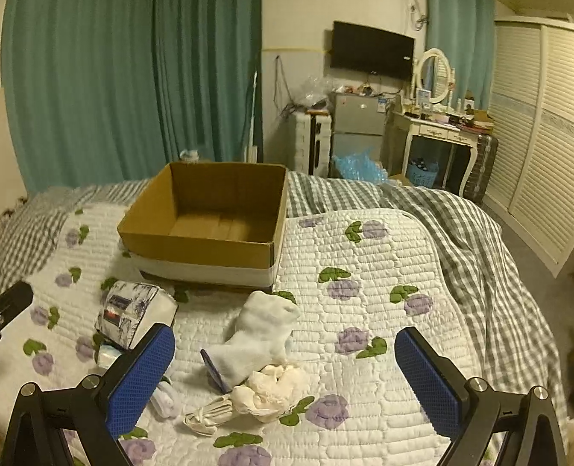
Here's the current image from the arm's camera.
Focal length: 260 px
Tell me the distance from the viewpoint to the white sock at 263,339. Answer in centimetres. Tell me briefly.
The white sock at 263,339 sits about 26.9 cm away.

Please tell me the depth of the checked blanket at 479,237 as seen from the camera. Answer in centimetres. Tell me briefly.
The camera is 36.8 cm from the checked blanket at 479,237.

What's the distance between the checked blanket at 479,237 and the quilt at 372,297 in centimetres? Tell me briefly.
It's about 22.8 cm.

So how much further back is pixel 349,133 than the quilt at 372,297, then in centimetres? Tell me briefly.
Estimated 140.9 cm.

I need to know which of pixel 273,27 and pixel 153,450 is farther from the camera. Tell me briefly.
Pixel 273,27, I'd say.

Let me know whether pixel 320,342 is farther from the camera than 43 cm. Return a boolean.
False

